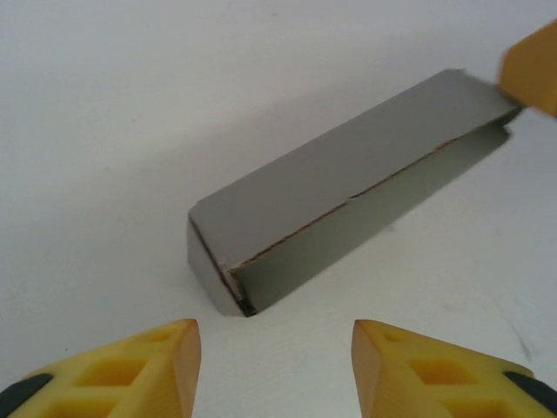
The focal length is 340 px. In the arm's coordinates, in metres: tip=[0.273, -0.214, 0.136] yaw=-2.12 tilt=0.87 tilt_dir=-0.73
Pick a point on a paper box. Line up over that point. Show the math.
Paper box: pixel (331, 197)
Spot straight below the gripper: (240, 343)
Error right in the picture ≈ 0.014 m
Error up in the picture ≈ 0.040 m
Picture right, in the arm's axes = (cos(yaw), sin(yaw)) = (cos(-2.12), sin(-2.12)) = (-0.522, -0.853)
Picture up, in the arm's axes = (-sin(yaw), cos(yaw)) = (0.853, -0.522)
Move = error right * picture right + error up * picture up = 0.014 * (-0.522, -0.853) + 0.040 * (0.853, -0.522) = (0.027, -0.033) m
Target = tip + move = (0.273, -0.214) + (0.027, -0.033) = (0.300, -0.247) m
Length of the move = sqrt(0.027^2 + (-0.033)^2) = 0.043 m
Lined up to begin with (within 0.02 m)? 0.043 >= 0.02, so no
